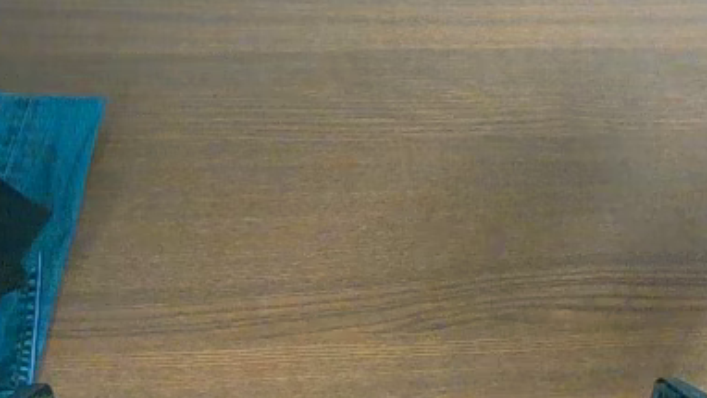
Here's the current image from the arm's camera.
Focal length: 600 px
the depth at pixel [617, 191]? ~50.0 cm
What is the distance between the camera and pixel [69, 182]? ~45.5 cm
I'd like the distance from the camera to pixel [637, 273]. ~46.3 cm
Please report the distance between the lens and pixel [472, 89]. ~54.9 cm
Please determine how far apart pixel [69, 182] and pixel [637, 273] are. ~44.1 cm
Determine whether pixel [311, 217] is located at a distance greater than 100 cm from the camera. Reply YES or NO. NO
